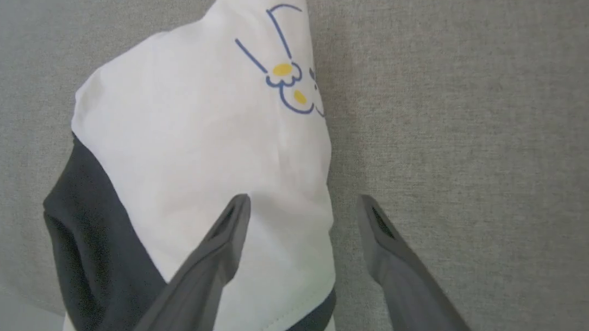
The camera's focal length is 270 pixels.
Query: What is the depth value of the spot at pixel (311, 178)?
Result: 11.8 centimetres
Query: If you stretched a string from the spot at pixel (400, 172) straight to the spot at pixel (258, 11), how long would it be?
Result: 10.7 centimetres
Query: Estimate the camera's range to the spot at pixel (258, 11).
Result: 12.3 centimetres
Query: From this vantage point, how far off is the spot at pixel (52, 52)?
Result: 24.7 centimetres
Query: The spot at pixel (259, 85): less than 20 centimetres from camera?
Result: Yes
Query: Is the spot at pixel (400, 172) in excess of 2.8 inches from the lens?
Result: Yes
